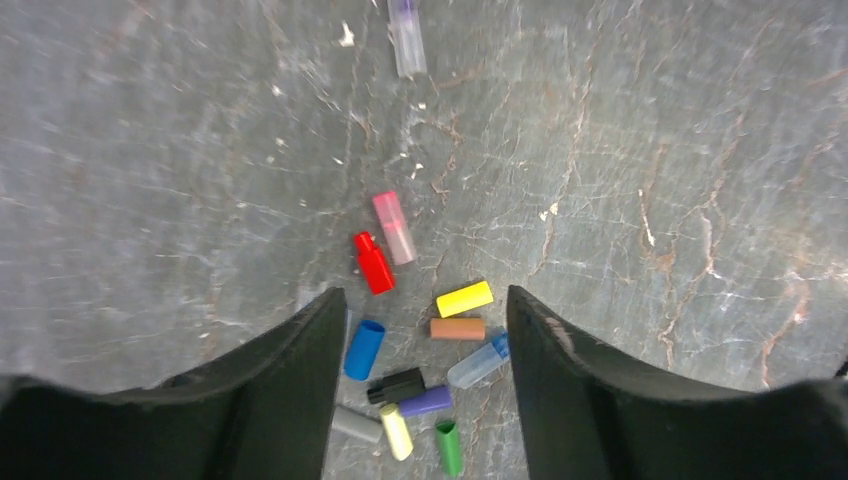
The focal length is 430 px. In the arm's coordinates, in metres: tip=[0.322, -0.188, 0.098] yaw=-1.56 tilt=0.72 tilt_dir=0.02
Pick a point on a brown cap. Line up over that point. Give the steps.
Brown cap: at (449, 329)
Spot straight below the gripper: (427, 247)
Offset right in the image: about 0.013 m
Offset up in the image: about -0.045 m
Image right, in the arm's axes = (cos(yaw), sin(yaw)) = (cos(-1.56), sin(-1.56)) = (0.011, -1.000)
Image up, in the arm's axes = (-sin(yaw), cos(yaw)) = (1.000, 0.011)
Move = offset right * image right + offset up * image up = 0.013 * (0.011, -1.000) + (-0.045) * (1.000, 0.011) = (-0.045, -0.013) m
Goal = tip + move = (0.322, -0.188) + (-0.045, -0.013) = (0.277, -0.201) m
Length of the move = sqrt((-0.045)^2 + (-0.013)^2) = 0.047 m
Lined up before moving (within 0.02 m)? 0.047 >= 0.02, so no
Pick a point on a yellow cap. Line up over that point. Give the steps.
Yellow cap: at (469, 297)
Spot straight below the gripper: (427, 247)
Offset right in the image: about 0.024 m
Offset up in the image: about -0.027 m
Image right, in the arm's axes = (cos(yaw), sin(yaw)) = (cos(-1.56), sin(-1.56)) = (0.011, -1.000)
Image up, in the arm's axes = (-sin(yaw), cos(yaw)) = (1.000, 0.011)
Move = offset right * image right + offset up * image up = 0.024 * (0.011, -1.000) + (-0.027) * (1.000, 0.011) = (-0.027, -0.024) m
Goal = tip + move = (0.322, -0.188) + (-0.027, -0.024) = (0.295, -0.212) m
Length of the move = sqrt((-0.027)^2 + (-0.024)^2) = 0.036 m
Lined up before moving (within 0.02 m)? 0.036 >= 0.02, so no
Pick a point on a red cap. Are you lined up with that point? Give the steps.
Red cap: at (372, 259)
Spot straight below the gripper: (427, 247)
Offset right in the image: about -0.029 m
Offset up in the image: about -0.004 m
Image right, in the arm's axes = (cos(yaw), sin(yaw)) = (cos(-1.56), sin(-1.56)) = (0.011, -1.000)
Image up, in the arm's axes = (-sin(yaw), cos(yaw)) = (1.000, 0.011)
Move = offset right * image right + offset up * image up = -0.029 * (0.011, -1.000) + (-0.004) * (1.000, 0.011) = (-0.004, 0.029) m
Goal = tip + move = (0.322, -0.188) + (-0.004, 0.029) = (0.318, -0.159) m
Length of the move = sqrt((-0.004)^2 + 0.029^2) = 0.029 m
Lined up (within 0.02 m)? 0.029 >= 0.02, so no
